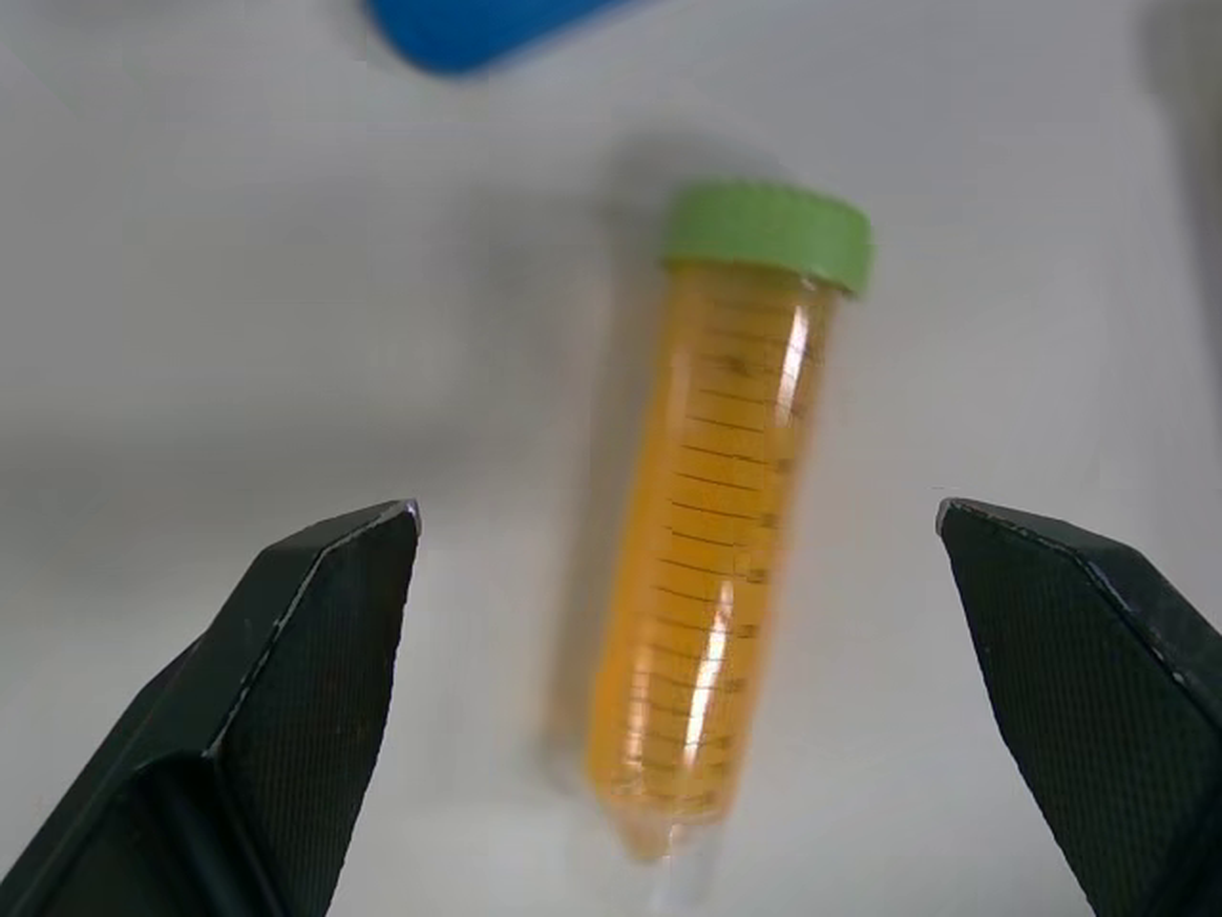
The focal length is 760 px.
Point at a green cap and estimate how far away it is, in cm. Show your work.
Position in the image: (766, 224)
Opposite edges: (673, 213), (871, 248)
Apparent size = √((871 - 673)² + (248 - 213)²) = 201 px
Real size ≈ 3.3 cm
Distance = focal length · real size / apparent size = 760 · 3.3 / 201 = 12.5 cm
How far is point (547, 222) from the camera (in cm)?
13.9
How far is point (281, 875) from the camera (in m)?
0.062
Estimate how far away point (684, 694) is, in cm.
12.9
